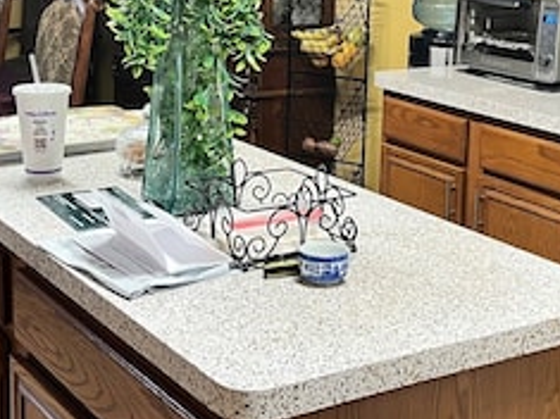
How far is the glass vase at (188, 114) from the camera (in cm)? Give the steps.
Edges: (186, 14), (186, 217)
Real span ≈ 33.1 cm
Span in pixels = 217 - 14 = 203 px
Focal length ≈ 1180 px
Distance from the camera = focal length * real span / span in pixels = 1180 * 33.1 / 203 = 192.4 cm
